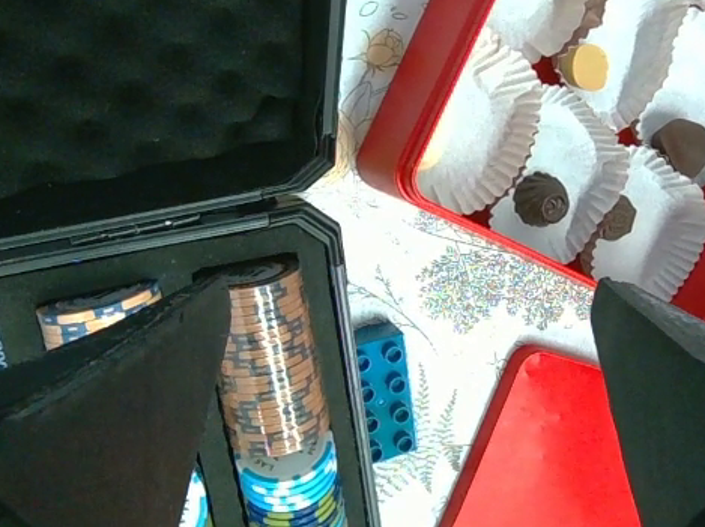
The black case located at [60, 9] is where the blue brick located at [379, 340] has to end up. Which way does it move, left or right? left
Relative to where the black case located at [60, 9] is, is the blue brick located at [379, 340] farther from the lens or closer to it? farther
Vertically in the frame, which direction is the blue brick located at [379, 340] from the black case located at [60, 9]: down or up? down
